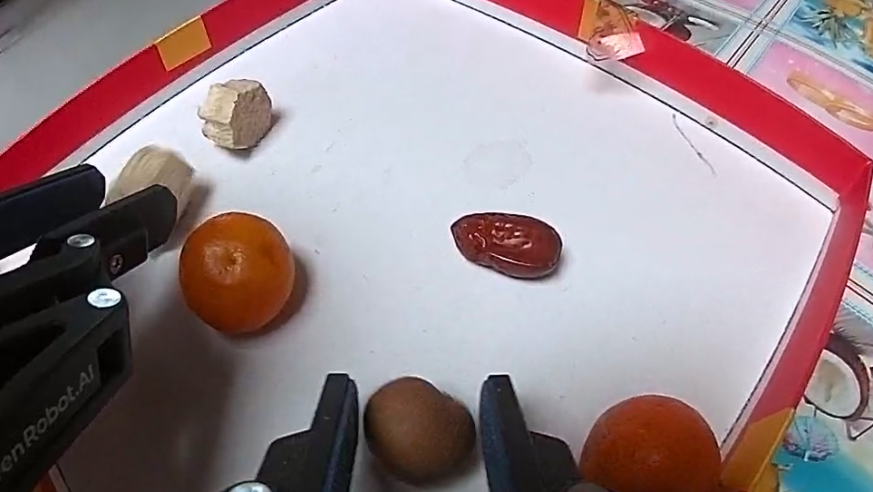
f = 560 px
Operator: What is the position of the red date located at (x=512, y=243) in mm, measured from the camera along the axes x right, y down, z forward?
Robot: [27, -1, 155]
